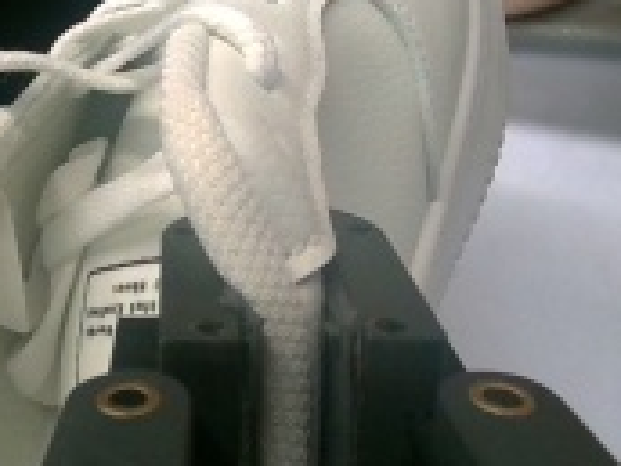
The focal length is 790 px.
camera range to point x=124, y=435 = 6.5 cm.
more distant: point x=597, y=167 or point x=265, y=283 = Point x=597, y=167.
straight-line distance point x=536, y=229 to point x=460, y=316 = 4.3 cm.
far object point x=207, y=305 vs point x=460, y=316 = Point x=460, y=316.
distance between point x=265, y=283 and point x=124, y=435 = 3.0 cm.
